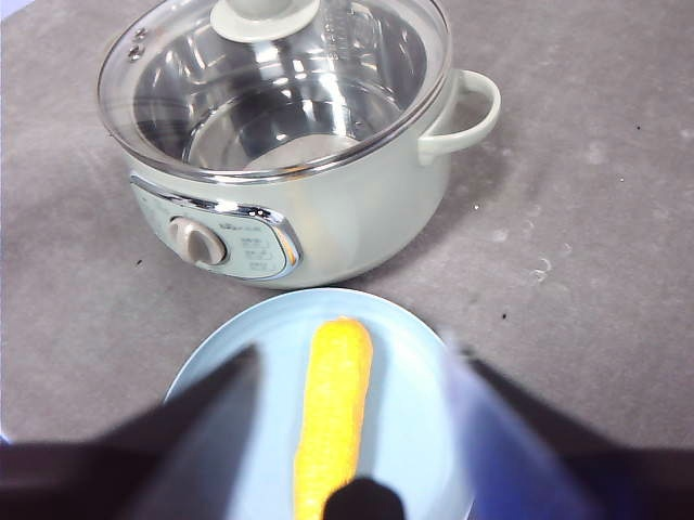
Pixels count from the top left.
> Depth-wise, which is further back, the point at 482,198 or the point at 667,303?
From the camera's viewpoint, the farther of the point at 482,198 and the point at 667,303 is the point at 482,198.
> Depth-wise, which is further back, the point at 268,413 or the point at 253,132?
From the camera's viewpoint, the farther of the point at 268,413 and the point at 253,132 is the point at 253,132.
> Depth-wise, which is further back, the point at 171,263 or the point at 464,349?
From the camera's viewpoint, the farther of the point at 171,263 and the point at 464,349 is the point at 171,263.
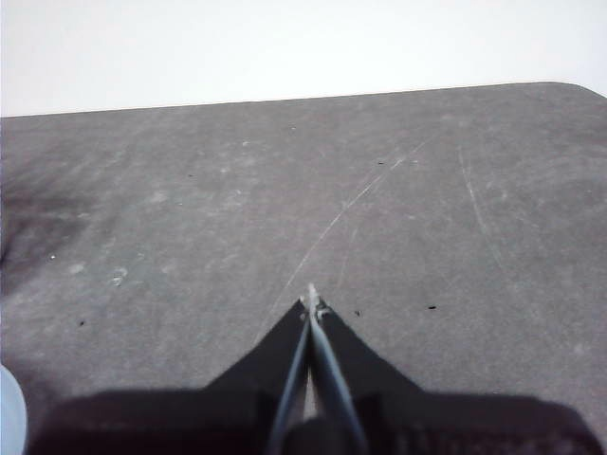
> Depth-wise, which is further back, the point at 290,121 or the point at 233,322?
From the camera's viewpoint, the farther of the point at 290,121 and the point at 233,322 is the point at 290,121.
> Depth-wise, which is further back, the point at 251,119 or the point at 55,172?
From the camera's viewpoint, the farther of the point at 251,119 and the point at 55,172 is the point at 251,119.
